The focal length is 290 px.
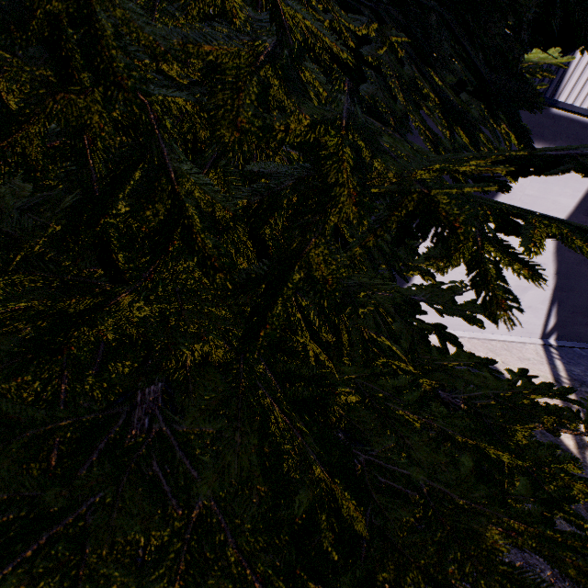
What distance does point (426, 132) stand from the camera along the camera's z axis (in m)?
1.69

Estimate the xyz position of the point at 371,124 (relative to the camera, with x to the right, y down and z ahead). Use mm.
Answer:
(364, -796, 1380)

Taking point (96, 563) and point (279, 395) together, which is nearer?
point (96, 563)

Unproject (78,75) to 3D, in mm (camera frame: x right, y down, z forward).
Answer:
(-600, -607, 818)

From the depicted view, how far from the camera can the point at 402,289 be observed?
3.47 metres

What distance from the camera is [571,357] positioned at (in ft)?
26.4

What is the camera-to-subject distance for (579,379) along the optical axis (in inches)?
286

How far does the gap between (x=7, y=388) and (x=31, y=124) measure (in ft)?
2.91

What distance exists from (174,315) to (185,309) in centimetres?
5

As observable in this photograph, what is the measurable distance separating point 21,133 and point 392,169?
4.04 feet

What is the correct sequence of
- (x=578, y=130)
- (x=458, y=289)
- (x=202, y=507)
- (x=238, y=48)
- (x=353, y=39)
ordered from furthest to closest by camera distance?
(x=578, y=130), (x=458, y=289), (x=353, y=39), (x=238, y=48), (x=202, y=507)

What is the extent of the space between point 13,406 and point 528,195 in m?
7.86

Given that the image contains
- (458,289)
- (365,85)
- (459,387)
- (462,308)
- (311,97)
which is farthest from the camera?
(458,289)

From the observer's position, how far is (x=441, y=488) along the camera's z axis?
0.94m

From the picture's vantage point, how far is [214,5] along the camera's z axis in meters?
0.86

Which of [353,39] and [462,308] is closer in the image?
[353,39]

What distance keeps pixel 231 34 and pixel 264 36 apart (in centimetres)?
14

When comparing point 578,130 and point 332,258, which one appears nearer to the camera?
point 332,258

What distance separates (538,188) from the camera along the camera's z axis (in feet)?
19.3

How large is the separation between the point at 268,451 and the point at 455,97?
2128 mm

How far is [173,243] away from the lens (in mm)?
883

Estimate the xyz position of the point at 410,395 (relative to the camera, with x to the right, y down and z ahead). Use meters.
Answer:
(0.57, 0.50, 1.43)

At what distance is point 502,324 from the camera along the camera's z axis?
795 centimetres
